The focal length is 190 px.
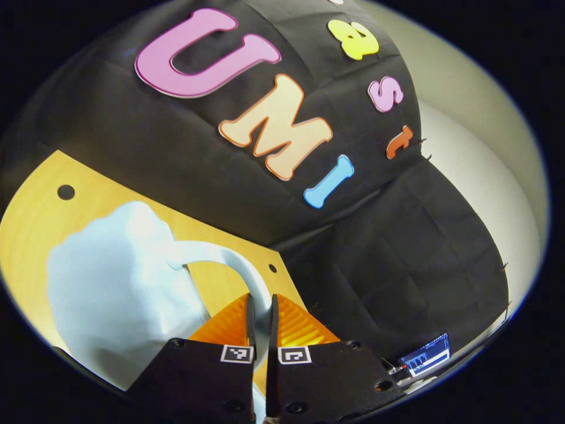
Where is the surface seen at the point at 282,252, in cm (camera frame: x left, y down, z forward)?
(-0.4, 26.1, 103.7)

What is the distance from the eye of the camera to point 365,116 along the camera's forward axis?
2.025 feet

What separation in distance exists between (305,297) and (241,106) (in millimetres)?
1010

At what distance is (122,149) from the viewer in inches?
14.03

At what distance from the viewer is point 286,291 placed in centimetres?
78.7

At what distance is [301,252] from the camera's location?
3.368 ft

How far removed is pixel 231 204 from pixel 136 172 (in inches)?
14.45

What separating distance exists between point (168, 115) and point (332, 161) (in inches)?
24.22

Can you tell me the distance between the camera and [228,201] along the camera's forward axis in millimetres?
661

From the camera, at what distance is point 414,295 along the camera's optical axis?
868 millimetres

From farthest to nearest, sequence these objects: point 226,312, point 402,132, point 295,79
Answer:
point 402,132
point 295,79
point 226,312

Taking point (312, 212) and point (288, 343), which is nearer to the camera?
point (288, 343)

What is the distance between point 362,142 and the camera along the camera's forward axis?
27.94 inches

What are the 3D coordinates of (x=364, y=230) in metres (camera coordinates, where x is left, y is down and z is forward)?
(-0.451, 0.112, 0.960)

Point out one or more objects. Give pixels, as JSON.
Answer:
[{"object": "small lit screen", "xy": [425, 356]}]

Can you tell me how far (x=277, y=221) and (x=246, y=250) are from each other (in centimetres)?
20.2

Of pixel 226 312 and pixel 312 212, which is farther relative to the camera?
pixel 312 212

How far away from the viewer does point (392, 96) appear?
0.57m
